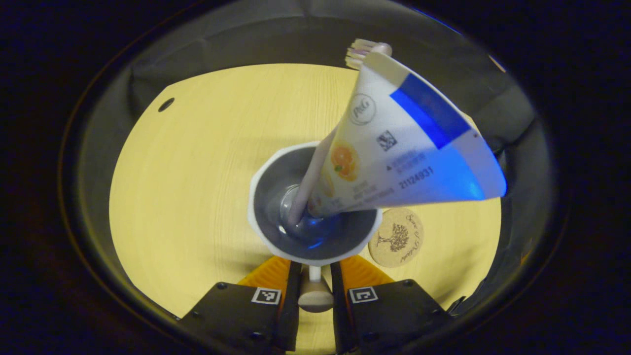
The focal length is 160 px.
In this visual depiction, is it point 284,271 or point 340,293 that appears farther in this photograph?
point 284,271

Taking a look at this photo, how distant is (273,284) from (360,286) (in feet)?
0.175

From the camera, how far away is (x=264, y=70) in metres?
0.263

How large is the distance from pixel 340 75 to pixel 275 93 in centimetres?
16.5

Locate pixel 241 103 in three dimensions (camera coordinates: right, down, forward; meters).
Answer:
(-0.128, -0.152, 0.224)

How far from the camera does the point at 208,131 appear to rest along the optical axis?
20.3 centimetres

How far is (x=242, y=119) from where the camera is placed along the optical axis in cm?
21.2

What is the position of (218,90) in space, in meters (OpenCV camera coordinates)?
(-0.208, -0.218, 0.237)

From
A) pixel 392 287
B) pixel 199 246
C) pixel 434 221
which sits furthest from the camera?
pixel 434 221

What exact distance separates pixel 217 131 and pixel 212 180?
9.2 centimetres

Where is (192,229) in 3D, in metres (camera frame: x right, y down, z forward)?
(-0.166, 0.075, 0.156)

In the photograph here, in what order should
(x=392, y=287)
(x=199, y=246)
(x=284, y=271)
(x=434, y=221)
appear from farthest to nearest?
(x=434, y=221), (x=199, y=246), (x=284, y=271), (x=392, y=287)

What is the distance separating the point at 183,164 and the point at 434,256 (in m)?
0.458

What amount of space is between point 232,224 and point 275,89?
260 mm

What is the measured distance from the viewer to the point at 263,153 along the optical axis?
198 mm

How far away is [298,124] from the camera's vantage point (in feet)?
0.712

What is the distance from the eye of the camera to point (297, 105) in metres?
0.229

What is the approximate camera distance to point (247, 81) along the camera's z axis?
0.248m

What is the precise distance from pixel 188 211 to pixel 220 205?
0.189ft

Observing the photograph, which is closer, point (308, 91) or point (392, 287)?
point (392, 287)

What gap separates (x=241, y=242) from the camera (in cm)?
16.0

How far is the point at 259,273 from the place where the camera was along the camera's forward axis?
0.087m

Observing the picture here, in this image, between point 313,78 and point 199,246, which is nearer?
point 199,246
